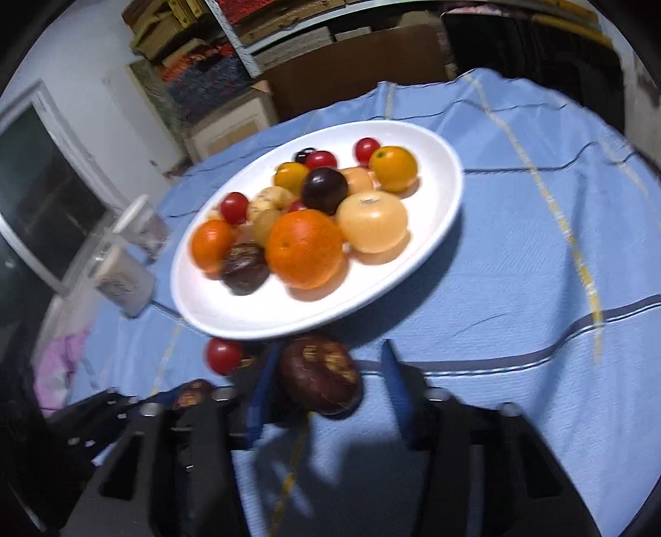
shallower of the surface at column 297, row 327 and the surface at column 204, row 326:
surface at column 297, row 327
depth reading for the surface at column 517, row 433 (centimeters):
4.7
camera range to the surface at column 261, row 452 (centimeters):
11.8
closer: the surface at column 485, row 313 or the surface at column 259, row 155:
surface at column 485, row 313
